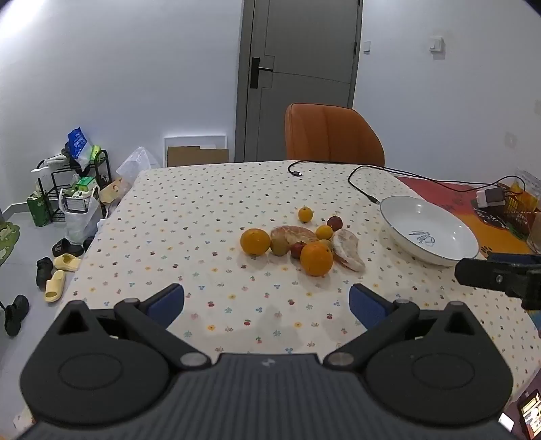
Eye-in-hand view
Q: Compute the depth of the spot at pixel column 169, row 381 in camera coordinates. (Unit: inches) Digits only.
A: 1.9
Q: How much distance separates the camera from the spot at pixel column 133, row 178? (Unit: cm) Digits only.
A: 150.6
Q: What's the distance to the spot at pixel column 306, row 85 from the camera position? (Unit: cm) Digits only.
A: 162.6
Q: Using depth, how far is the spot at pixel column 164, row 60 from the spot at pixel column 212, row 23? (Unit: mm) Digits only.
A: 415
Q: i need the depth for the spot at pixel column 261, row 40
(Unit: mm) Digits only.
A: 1390
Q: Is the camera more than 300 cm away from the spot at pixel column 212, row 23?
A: No.
